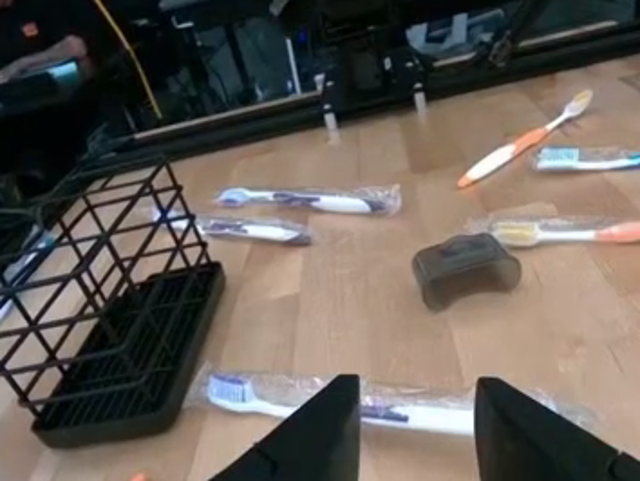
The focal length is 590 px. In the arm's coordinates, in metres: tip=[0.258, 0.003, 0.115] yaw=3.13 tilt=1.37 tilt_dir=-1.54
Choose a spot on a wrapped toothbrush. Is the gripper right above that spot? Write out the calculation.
Wrapped toothbrush: at (252, 396)
Going straight down, the gripper lands: below the image
Error right in the image: about -0.096 m
Error up in the image: about 0.152 m
Image right, in the arm's axes = (cos(yaw), sin(yaw)) = (cos(3.13), sin(3.13)) = (-1.000, 0.012)
Image up, in the arm's axes = (-sin(yaw), cos(yaw)) = (-0.012, -1.000)
Move = error right * image right + error up * image up = -0.096 * (-1.000, 0.012) + 0.152 * (-0.012, -1.000) = (0.094, -0.153) m
Target = tip + move = (0.258, 0.003) + (0.094, -0.153) = (0.352, -0.150) m
Distance to move = sqrt(0.094^2 + (-0.153)^2) = 0.180 m
Lined up (within 0.02 m)? 0.180 >= 0.02, so no
